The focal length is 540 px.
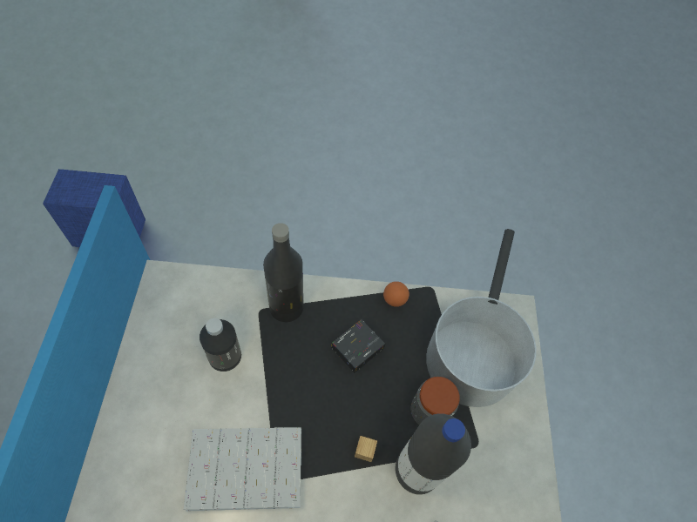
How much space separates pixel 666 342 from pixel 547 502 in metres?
1.556

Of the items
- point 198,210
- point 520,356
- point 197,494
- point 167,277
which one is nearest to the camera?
point 197,494

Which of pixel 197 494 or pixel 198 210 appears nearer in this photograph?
pixel 197 494

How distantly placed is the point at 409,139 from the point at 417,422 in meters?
1.946

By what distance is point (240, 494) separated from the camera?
3.226 ft

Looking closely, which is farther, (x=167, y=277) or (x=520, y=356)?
(x=167, y=277)

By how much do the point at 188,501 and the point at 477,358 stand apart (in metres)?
0.635

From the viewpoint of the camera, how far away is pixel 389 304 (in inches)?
47.17

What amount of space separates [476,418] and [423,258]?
4.400 feet

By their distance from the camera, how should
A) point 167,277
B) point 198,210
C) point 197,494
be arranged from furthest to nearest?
point 198,210 > point 167,277 > point 197,494

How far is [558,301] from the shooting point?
233.1cm

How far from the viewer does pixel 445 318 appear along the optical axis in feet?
3.769

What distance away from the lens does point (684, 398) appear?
84.17 inches

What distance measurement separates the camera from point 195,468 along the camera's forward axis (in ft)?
3.286

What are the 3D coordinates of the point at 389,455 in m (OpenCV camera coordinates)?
(0.080, 0.379, 1.055)

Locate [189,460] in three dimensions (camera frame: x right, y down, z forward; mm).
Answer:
(-295, 372, 1008)

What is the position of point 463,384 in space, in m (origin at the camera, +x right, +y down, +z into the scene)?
(0.219, 0.236, 1.030)

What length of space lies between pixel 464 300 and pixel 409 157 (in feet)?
5.594

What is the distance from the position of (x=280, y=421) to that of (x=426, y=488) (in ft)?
1.014

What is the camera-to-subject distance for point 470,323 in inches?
47.64

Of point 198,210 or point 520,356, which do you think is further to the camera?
point 198,210

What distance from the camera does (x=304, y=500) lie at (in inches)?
39.59

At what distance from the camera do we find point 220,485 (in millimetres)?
989
